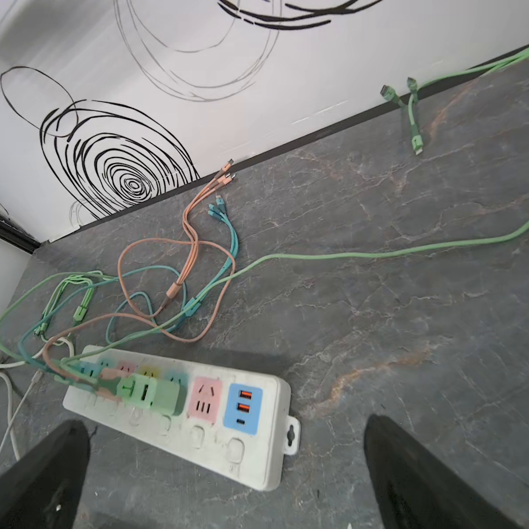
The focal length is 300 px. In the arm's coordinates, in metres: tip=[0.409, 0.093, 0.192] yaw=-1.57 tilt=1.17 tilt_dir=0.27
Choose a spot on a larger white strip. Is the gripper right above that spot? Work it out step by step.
Larger white strip: pixel (191, 412)
Where the gripper would land: (352, 462)
Offset right in the picture ≈ -0.131 m
Offset up in the picture ≈ 0.042 m
Picture right, in the arm's axes = (cos(yaw), sin(yaw)) = (cos(-1.57), sin(-1.57)) = (0.001, -1.000)
Picture up, in the arm's axes = (-sin(yaw), cos(yaw)) = (1.000, 0.001)
Move = offset right * picture right + offset up * picture up = -0.131 * (0.001, -1.000) + 0.042 * (1.000, 0.001) = (0.042, 0.131) m
New position = tip + move = (0.409, 0.093) + (0.042, 0.131) = (0.451, 0.224) m
Length of the move = sqrt(0.042^2 + 0.131^2) = 0.138 m
Lined up (within 0.02 m)? 0.138 >= 0.02, so no
